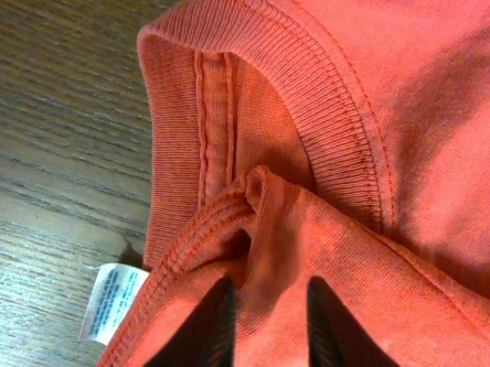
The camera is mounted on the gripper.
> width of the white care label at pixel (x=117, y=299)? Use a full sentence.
The white care label at pixel (x=117, y=299) measures 0.014 m across.
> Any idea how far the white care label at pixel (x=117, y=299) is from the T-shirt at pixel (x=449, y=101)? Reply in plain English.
Straight-line distance, the white care label at pixel (x=117, y=299) to the T-shirt at pixel (x=449, y=101): 0.125 m.
